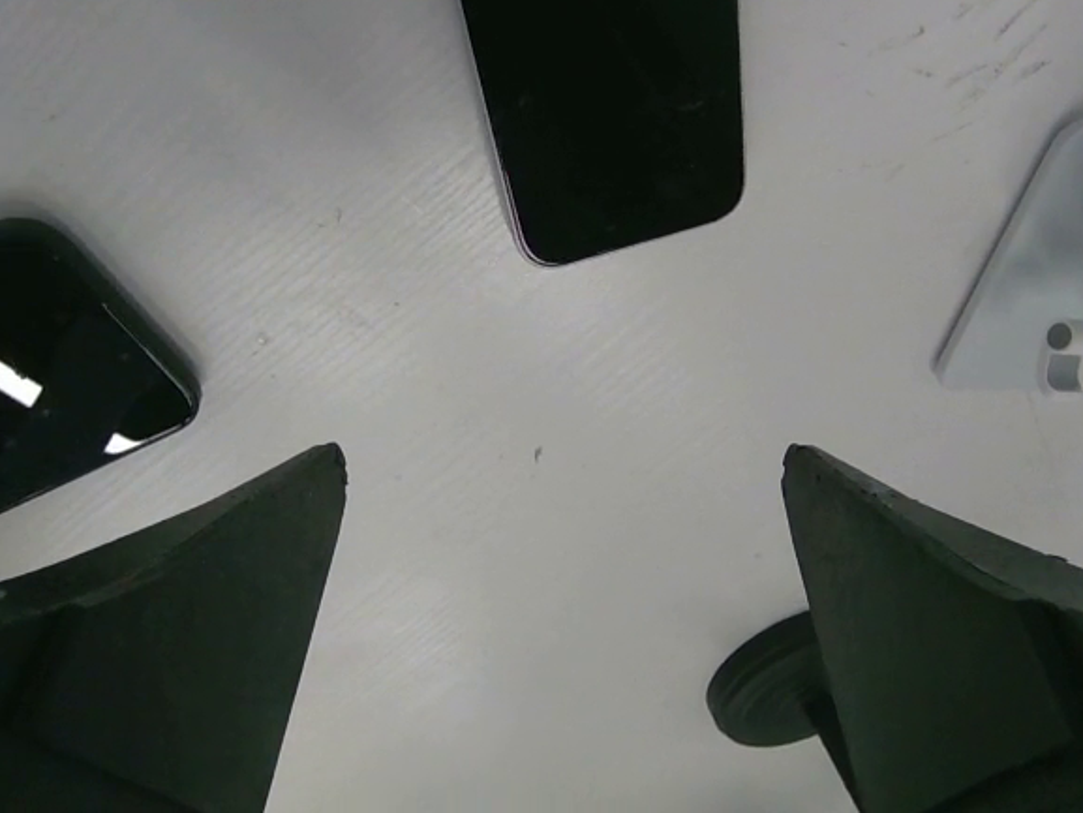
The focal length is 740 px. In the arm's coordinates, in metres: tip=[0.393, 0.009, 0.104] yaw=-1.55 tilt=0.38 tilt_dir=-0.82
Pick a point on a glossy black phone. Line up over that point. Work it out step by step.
Glossy black phone: at (601, 14)
Spot straight below the gripper: (480, 258)
Gap right in the picture ~ 0.033 m
Gap up in the picture ~ 0.066 m
Picture right, in the arm's axes = (cos(yaw), sin(yaw)) = (cos(-1.55), sin(-1.55)) = (0.021, -1.000)
Picture up, in the arm's axes = (-sin(yaw), cos(yaw)) = (1.000, 0.021)
Move = gap right * picture right + gap up * picture up = 0.033 * (0.021, -1.000) + 0.066 * (1.000, 0.021) = (0.067, -0.032) m
New position = tip + move = (0.393, 0.009) + (0.067, -0.032) = (0.460, -0.023) m
Distance to move = sqrt(0.067**2 + (-0.032)**2) = 0.074 m
Lined up already (within 0.02 m)? 0.074 >= 0.02, so no
